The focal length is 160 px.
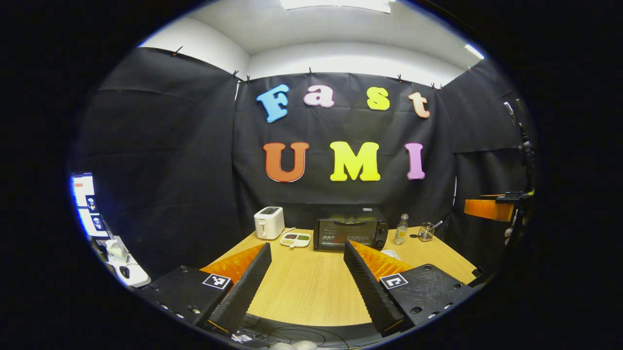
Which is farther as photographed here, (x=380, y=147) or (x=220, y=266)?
(x=380, y=147)

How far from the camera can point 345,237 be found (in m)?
0.628

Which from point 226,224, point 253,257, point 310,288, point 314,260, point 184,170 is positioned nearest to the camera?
point 253,257

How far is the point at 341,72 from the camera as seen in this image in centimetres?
95.1

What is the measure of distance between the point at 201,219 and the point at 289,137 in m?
0.842

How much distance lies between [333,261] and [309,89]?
4.058 feet

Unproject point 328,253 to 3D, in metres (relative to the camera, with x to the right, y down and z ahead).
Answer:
(0.083, 0.385, 0.627)

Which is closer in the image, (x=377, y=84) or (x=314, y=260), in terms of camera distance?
(x=314, y=260)

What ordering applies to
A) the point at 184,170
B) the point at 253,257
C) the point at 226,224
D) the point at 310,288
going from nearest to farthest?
the point at 253,257
the point at 310,288
the point at 184,170
the point at 226,224

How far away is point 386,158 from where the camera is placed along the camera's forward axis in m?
0.944

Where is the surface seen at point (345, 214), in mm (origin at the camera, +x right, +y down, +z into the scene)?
(164, 186, 691)

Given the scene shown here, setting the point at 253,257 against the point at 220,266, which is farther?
the point at 253,257

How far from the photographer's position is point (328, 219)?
2.064ft

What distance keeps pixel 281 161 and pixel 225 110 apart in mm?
589

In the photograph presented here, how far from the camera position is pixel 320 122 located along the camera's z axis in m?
0.991

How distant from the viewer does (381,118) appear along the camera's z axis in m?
0.942

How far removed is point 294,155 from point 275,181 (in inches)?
8.87

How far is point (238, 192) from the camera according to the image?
39.73 inches

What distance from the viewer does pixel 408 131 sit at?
91.4 cm

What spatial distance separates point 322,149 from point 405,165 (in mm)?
587

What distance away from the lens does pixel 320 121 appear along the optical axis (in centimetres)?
99.1

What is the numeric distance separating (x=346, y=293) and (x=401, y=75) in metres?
1.697

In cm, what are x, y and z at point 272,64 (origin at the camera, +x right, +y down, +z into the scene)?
(-33.6, -117.9, 101.1)
